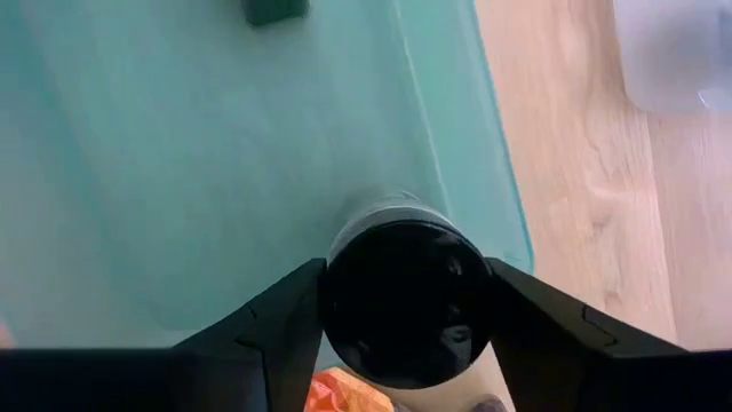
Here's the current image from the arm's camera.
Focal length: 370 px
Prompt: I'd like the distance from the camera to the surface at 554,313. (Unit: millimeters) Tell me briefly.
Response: From the viewpoint of this photo, the surface at 554,313 is 70 mm away.

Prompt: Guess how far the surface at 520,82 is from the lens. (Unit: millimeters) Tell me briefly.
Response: The depth of the surface at 520,82 is 202 mm.

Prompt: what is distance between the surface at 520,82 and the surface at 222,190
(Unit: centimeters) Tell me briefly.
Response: A string stretched from the surface at 520,82 to the surface at 222,190 would measure 17.0 cm.

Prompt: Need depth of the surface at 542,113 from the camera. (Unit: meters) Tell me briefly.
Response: The surface at 542,113 sits 0.207 m from the camera.

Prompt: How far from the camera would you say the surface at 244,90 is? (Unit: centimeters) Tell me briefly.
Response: From the viewpoint of this photo, the surface at 244,90 is 18.2 cm away.

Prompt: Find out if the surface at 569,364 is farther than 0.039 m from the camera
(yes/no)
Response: Yes

